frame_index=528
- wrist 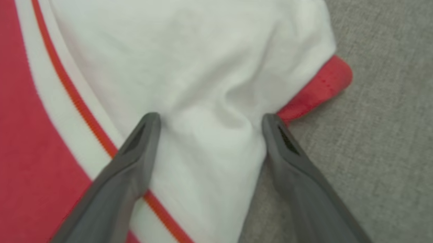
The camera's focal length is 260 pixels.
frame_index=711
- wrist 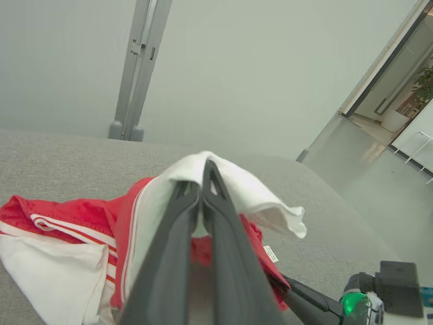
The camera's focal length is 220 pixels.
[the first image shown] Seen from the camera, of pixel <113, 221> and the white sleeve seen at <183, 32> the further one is the white sleeve seen at <183, 32>.
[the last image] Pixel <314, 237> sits 0.436 m from the camera.
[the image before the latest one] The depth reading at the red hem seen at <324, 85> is 0.095 m.
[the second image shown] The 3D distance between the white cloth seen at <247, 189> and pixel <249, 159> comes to 0.486 m.
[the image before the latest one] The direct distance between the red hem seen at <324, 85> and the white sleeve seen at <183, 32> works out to 0.057 m.
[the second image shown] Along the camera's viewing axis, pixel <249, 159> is 0.584 m out.
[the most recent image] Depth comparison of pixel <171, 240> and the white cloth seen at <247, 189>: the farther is the white cloth seen at <247, 189>.
